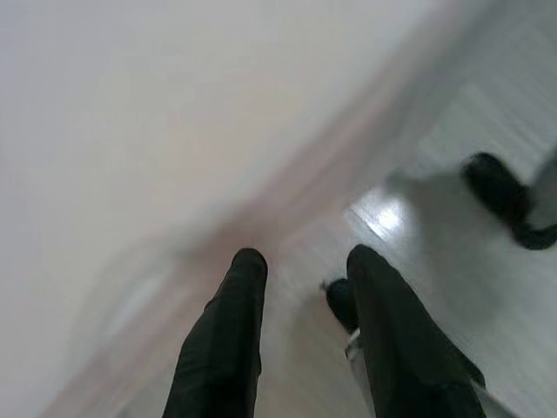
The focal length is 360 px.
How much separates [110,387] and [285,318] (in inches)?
19.01

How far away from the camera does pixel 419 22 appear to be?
16.5 centimetres

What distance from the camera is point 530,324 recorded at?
623 millimetres

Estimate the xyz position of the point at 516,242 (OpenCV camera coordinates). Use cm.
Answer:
(41.9, 5.6, 63.0)

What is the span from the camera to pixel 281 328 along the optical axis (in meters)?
0.66

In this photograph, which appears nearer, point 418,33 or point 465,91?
point 418,33

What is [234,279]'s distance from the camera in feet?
0.28

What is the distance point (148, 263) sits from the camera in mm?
159

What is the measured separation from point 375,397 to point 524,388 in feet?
2.36

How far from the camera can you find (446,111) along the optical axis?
65.3 cm

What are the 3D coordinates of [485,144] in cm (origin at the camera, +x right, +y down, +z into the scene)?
(37.1, -12.2, 64.4)

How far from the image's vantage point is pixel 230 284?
85 millimetres

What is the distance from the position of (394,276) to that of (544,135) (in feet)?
2.37

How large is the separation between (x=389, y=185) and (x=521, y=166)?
235 millimetres

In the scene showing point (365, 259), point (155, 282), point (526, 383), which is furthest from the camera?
point (526, 383)

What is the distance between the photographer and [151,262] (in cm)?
15.9

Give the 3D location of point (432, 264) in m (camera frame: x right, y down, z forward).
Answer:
(0.273, 0.097, 0.643)

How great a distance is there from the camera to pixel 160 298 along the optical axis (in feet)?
0.55

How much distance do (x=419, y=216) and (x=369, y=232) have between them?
94 mm

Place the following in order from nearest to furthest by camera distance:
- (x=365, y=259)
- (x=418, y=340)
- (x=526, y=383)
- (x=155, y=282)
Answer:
(x=418, y=340) < (x=365, y=259) < (x=155, y=282) < (x=526, y=383)

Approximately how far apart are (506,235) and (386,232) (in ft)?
0.69

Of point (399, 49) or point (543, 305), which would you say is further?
point (543, 305)

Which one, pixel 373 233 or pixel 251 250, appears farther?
pixel 373 233
